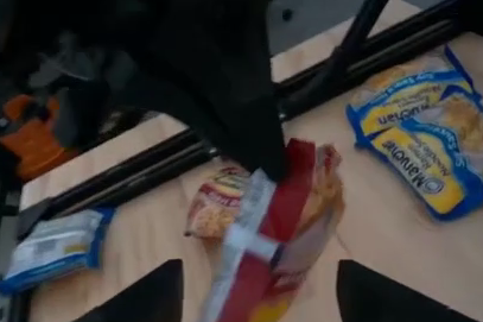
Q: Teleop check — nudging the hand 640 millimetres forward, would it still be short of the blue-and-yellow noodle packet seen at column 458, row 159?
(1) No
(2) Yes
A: 1
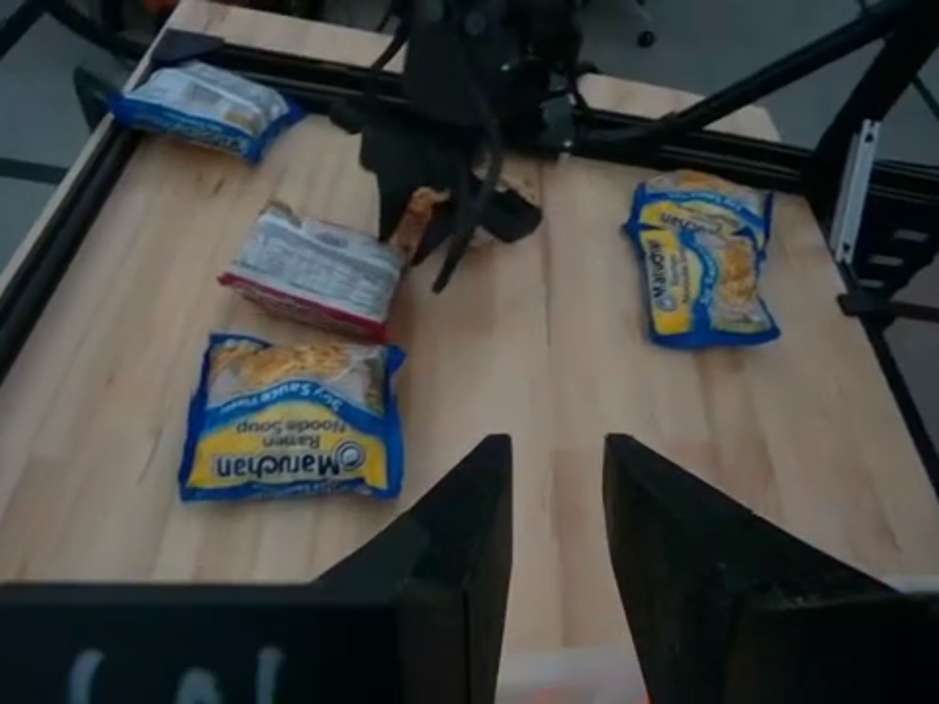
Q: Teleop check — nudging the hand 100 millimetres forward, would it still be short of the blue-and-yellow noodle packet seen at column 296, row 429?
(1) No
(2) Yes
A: 2
